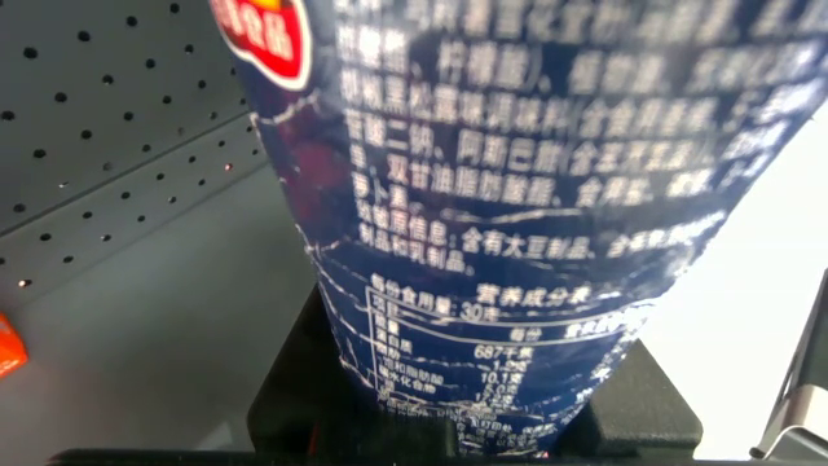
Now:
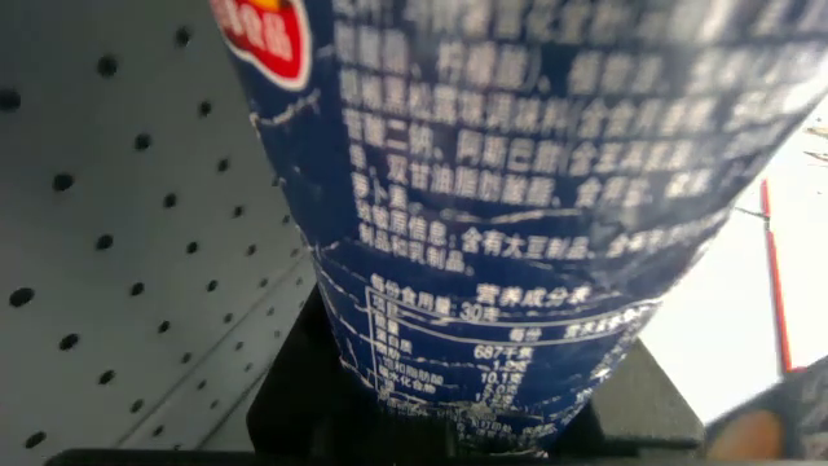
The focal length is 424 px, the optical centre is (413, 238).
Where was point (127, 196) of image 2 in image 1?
out of view
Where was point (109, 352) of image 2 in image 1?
[206, 69]
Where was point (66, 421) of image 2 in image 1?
[182, 99]
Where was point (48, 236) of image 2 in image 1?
out of view
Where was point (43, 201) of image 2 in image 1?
out of view
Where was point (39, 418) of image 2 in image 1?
[171, 87]
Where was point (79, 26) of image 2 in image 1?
out of view
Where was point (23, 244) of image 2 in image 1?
out of view
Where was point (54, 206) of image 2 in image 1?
out of view
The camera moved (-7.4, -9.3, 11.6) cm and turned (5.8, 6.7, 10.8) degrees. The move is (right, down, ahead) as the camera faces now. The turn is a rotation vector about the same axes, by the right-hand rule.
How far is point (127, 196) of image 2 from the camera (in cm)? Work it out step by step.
In image 1: out of view, so can't triangulate
Estimated depth ≈ 13.3 cm
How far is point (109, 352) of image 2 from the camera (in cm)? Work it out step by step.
In image 1: (206, 69)
Lens distortion: small
Corrected for the turn = (206, 69) rotated by (-5.8, -6.7, -10.8) degrees = (123, 154)
Shift in y = 154 − 352 = -198 px
Pixels from centre = 154 − 238 = -84 px
Depth = (focal length × move down − pixels from centre × move ahead) ÷ shift = (424 × (-9.3) − (-84) × 11.6) ÷ (-198) = (-3943.2 − (-974.4)) ÷ (-198) = -2968.8 ÷ (-198) = 15.0 cm
